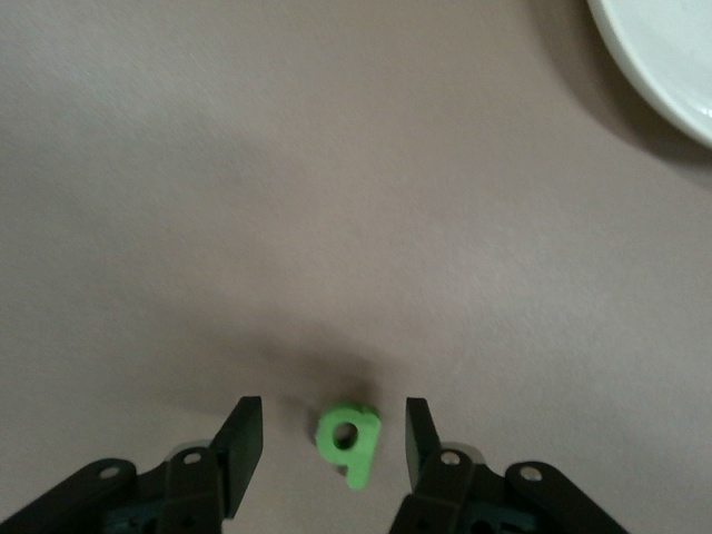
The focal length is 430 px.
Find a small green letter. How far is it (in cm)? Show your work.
Pixel: (349, 425)
Edges: (316, 436), (374, 450)
Size in pixels = sqrt((374 - 316)**2 + (450 - 436)**2) = 60 px
Physical size ~ 2.4 cm
Depth = focal length * physical size / size in pixels = 430 * 2.4 / 60 = 17.2 cm
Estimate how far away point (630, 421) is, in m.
0.185
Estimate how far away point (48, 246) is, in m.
0.161
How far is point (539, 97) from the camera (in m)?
0.168
